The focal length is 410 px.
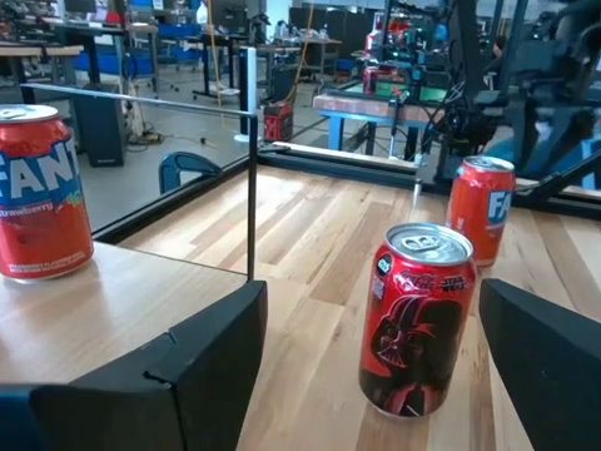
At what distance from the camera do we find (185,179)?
2.215ft

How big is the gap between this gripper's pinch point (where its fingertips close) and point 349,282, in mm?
324

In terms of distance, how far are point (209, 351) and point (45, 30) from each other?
14.047ft

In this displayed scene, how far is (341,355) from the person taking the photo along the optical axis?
1.076 feet

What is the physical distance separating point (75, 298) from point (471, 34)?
64.3cm

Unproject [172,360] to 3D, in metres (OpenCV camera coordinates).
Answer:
(-0.020, 0.021, 0.066)

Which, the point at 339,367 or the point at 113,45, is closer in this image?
the point at 339,367

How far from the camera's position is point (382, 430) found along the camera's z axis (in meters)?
0.26

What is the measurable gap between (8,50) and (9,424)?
3781mm

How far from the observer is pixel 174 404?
0.06 metres

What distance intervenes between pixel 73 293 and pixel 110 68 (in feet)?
14.46

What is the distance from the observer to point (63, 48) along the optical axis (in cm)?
341.2

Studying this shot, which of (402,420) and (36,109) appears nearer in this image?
(402,420)

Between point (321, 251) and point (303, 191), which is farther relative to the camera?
point (303, 191)

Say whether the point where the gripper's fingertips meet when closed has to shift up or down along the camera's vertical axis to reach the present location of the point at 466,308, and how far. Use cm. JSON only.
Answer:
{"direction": "down", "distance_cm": 3.0}

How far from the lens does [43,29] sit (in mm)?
3477

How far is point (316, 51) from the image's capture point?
15.307ft

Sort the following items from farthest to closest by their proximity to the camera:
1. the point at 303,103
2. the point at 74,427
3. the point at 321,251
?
1. the point at 303,103
2. the point at 321,251
3. the point at 74,427

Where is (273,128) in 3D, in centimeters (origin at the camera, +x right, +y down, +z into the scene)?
(-23.2, -87.6, 371.2)

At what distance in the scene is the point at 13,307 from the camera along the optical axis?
30.1 centimetres

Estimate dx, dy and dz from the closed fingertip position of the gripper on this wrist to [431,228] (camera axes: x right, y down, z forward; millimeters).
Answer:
(65, -18, 153)

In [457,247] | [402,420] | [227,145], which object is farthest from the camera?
[227,145]

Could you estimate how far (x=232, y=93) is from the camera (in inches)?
193.92

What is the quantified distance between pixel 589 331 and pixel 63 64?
4209mm

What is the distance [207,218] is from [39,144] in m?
0.28

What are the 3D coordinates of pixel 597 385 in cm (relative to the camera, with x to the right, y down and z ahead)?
(4.8, 2.6, 6.0)

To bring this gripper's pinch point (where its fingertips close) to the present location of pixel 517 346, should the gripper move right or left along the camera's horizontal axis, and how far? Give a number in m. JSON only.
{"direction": "right", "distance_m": 0.026}
